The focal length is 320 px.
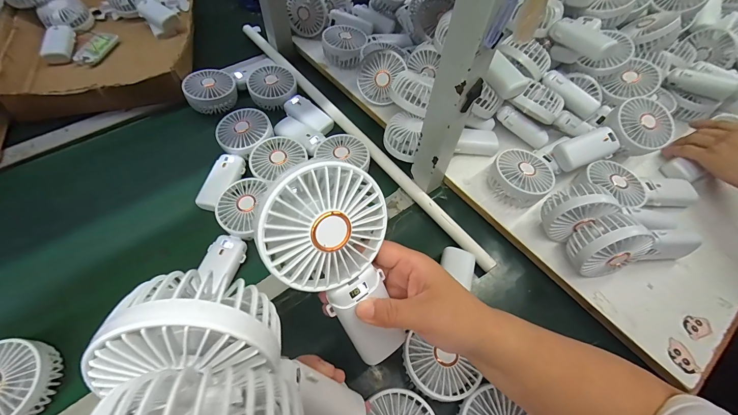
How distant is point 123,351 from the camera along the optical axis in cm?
14.8

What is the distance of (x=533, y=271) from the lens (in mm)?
454

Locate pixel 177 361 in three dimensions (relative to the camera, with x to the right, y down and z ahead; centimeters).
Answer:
(-9.7, 7.8, 16.2)

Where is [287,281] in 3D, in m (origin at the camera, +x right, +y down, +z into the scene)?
(-0.052, 0.048, 0.205)

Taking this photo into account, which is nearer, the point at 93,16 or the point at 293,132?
the point at 293,132

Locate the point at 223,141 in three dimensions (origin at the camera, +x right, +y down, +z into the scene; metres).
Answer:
(-0.233, -0.106, 0.512)

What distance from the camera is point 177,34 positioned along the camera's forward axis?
69.3cm

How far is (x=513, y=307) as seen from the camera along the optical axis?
436 mm

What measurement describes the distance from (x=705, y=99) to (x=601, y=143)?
0.897ft

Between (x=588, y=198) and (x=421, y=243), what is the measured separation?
0.715 feet

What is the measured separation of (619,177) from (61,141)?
2.867ft

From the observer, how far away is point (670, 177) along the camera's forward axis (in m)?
0.52

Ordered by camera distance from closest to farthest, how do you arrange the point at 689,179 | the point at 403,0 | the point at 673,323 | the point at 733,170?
1. the point at 673,323
2. the point at 733,170
3. the point at 689,179
4. the point at 403,0

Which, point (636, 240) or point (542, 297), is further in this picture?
point (542, 297)

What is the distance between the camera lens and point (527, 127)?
0.51m

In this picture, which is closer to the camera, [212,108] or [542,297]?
[542,297]

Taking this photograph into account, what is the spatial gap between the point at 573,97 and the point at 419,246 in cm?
33.7

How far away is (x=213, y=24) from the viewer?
74.7cm

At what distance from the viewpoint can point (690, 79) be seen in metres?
0.55

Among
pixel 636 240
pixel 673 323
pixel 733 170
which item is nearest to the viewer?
pixel 636 240

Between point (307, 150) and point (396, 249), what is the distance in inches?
12.58

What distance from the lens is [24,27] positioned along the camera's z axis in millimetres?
633

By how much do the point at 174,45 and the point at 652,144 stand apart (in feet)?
2.89
